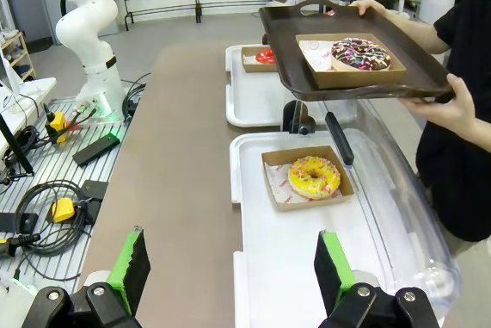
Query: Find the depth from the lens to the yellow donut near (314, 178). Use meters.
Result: 0.541 m
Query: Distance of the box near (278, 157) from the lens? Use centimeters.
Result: 59.7 cm
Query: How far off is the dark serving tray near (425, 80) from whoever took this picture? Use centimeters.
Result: 43.4 cm
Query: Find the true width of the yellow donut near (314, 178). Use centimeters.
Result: 8.9 cm
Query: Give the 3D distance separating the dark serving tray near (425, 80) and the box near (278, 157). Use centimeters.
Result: 31.3 cm
